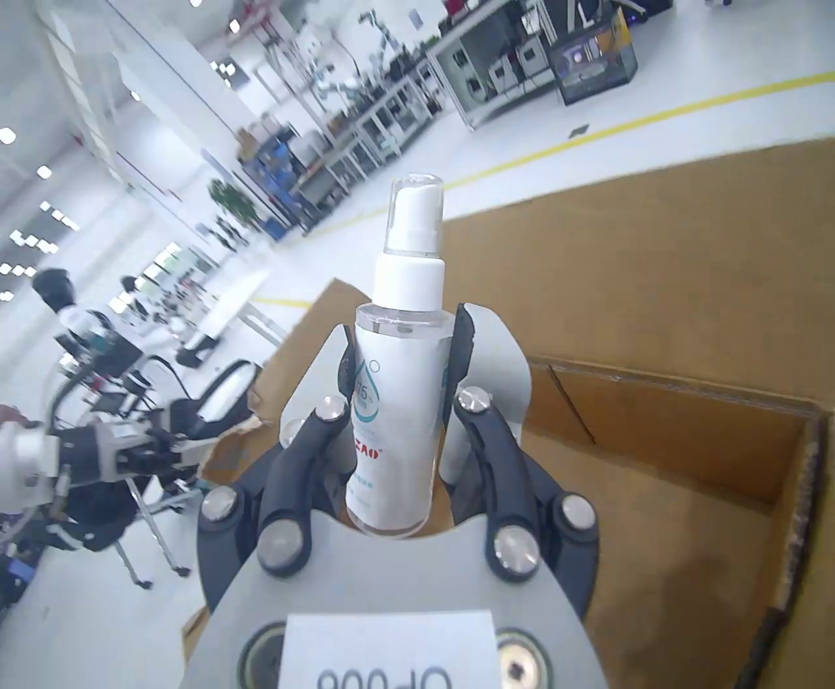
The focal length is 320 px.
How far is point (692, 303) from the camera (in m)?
0.153
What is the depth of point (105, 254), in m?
6.146
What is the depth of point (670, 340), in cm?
16.6
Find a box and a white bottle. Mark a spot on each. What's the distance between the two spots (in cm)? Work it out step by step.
Box: pixel (668, 307), depth ≈ 16.1 cm
White bottle: pixel (404, 331), depth ≈ 10.9 cm
Offset across the image ≈ 14.4 cm
Depth offset = 16.1 - 10.9 = 5.2 cm
Straight-line distance = sqrt(offset across the image^2 + depth offset^2) = sqrt(14.4^2 + 5.2^2) = 15.3 cm
